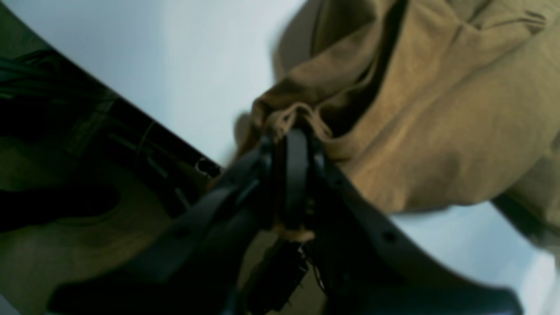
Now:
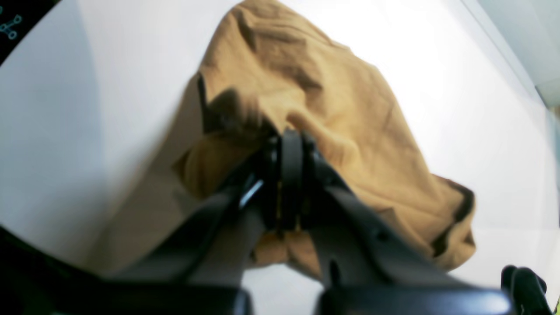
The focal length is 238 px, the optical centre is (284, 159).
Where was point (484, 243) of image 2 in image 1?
out of view
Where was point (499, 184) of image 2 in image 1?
out of view
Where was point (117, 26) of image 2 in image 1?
out of view
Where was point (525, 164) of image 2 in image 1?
out of view
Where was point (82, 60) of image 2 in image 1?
out of view
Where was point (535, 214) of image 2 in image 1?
out of view
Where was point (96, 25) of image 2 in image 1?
out of view
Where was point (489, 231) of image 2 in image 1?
out of view
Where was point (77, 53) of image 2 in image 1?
out of view
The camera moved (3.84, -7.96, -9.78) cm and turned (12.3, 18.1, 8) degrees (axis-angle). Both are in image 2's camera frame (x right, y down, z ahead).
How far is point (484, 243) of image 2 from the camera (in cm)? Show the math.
Same point in image 1: out of view, so can't triangulate
Estimated depth ≈ 40.5 cm
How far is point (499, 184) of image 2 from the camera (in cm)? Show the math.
Same point in image 1: out of view, so can't triangulate
Estimated depth ≈ 45.2 cm
